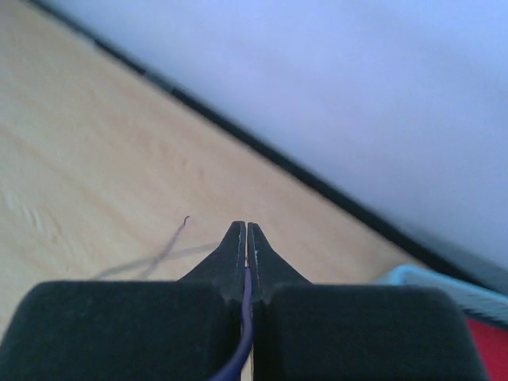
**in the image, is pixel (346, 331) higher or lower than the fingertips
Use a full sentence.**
Pixel (346, 331) is lower in the image.

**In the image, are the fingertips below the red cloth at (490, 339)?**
No.

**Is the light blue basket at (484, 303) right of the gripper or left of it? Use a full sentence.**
The side of the gripper that the light blue basket is on is the right.

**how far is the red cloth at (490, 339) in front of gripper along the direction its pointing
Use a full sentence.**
Projected onto the approach axis, the distance from the fingertips to the red cloth comes to 0.5 inches.

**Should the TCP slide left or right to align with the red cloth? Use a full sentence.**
For alignment with the red cloth, the direction of travel is right.

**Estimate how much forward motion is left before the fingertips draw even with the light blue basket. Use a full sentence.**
For the fingertips to be even with the light blue basket, the arm must advance 1.9 inches.

